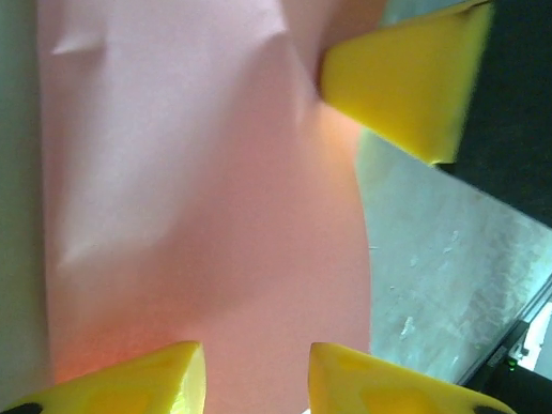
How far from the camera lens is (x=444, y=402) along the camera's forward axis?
66 mm

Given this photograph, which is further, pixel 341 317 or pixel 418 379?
pixel 341 317

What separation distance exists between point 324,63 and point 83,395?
94 mm

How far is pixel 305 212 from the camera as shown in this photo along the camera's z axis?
127mm

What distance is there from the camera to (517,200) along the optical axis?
9.9 centimetres

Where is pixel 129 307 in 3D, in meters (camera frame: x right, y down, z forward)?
(-0.032, 0.022, 0.090)

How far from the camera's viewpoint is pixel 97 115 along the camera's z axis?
0.074 m

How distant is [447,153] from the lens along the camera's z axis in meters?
0.096

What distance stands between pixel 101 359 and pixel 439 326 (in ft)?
0.737

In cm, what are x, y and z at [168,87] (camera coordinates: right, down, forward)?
(-2.1, -2.4, 8.2)

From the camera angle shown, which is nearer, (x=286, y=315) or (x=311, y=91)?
(x=311, y=91)

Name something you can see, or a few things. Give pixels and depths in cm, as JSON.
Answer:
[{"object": "creased paper", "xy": [196, 196], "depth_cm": 9.5}]

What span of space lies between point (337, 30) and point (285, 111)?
28 mm

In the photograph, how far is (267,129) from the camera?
0.348 ft

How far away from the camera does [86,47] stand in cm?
6.9

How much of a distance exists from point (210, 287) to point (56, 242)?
4.2 cm

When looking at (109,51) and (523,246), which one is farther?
(523,246)

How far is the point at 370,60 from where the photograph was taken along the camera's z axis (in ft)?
0.338
